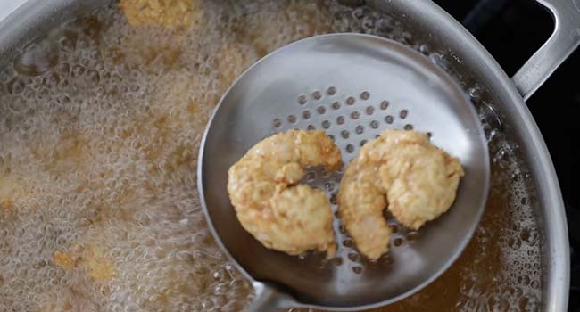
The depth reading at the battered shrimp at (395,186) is 416 millimeters.
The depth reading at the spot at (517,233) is 465 millimeters.
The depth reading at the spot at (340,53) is 452 millimeters.
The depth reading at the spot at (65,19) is 469 millimeters.
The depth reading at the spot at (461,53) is 461 millimeters.
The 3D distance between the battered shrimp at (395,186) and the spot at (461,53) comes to 81 millimeters.
